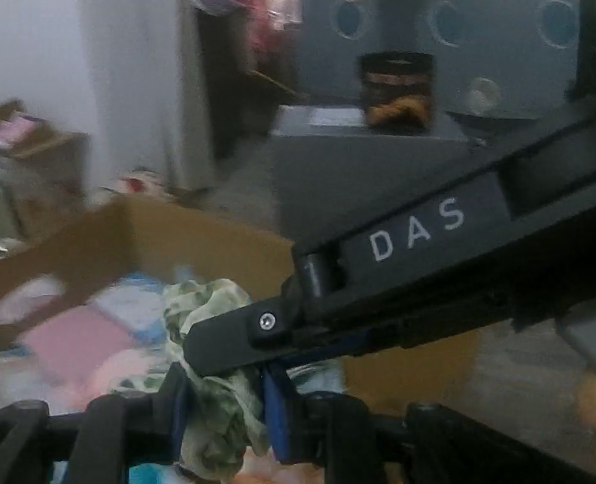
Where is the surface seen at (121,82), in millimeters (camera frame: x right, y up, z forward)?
(-589, 560, 1477)

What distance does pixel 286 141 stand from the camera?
1215 mm

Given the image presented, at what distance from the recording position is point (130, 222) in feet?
1.566

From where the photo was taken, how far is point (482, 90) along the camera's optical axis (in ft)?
6.163

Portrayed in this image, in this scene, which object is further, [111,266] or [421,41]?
[421,41]

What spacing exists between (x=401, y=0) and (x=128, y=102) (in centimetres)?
125.6

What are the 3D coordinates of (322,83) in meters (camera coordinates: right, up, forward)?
(0.139, 0.787, 2.261)

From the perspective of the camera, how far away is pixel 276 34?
7.521 feet

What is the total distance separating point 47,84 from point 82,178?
399mm

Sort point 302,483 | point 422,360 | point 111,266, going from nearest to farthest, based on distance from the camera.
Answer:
1. point 302,483
2. point 422,360
3. point 111,266

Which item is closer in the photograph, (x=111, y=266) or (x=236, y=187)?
(x=111, y=266)

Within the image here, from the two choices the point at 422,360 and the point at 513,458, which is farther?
the point at 422,360

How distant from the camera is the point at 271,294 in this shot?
39.5 centimetres

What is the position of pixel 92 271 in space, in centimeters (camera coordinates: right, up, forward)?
(-21.0, -3.0, 45.1)

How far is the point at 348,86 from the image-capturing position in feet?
7.196

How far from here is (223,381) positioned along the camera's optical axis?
13.7 cm

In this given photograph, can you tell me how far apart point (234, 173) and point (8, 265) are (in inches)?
65.07

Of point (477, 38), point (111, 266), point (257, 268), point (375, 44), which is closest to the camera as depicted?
point (257, 268)

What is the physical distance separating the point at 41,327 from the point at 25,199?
1365mm

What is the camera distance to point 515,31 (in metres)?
1.682

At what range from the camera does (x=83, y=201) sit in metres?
1.697

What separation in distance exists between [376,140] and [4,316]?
98.2 centimetres

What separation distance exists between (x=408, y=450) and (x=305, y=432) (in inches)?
0.92
